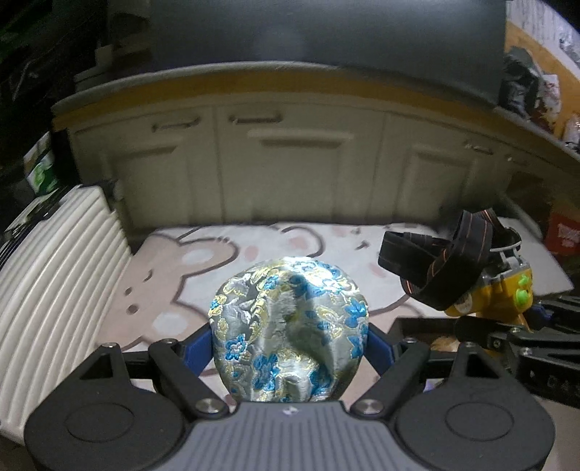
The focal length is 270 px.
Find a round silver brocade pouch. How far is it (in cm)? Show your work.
Position in the image: (290, 329)
Edges: (211, 332), (368, 327)
Size in pixels = sqrt((368 - 211)^2 + (332 - 327)^2) = 157 px
Physical size ≈ 7.8 cm
Distance = focal length * physical size / size in pixels = 270 * 7.8 / 157 = 13.4 cm
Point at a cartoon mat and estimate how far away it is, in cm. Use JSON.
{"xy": [232, 261], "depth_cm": 53.3}
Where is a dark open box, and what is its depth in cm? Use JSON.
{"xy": [417, 326], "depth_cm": 37.1}
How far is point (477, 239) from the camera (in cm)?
12.9
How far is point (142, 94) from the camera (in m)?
0.386
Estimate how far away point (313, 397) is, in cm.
10.8
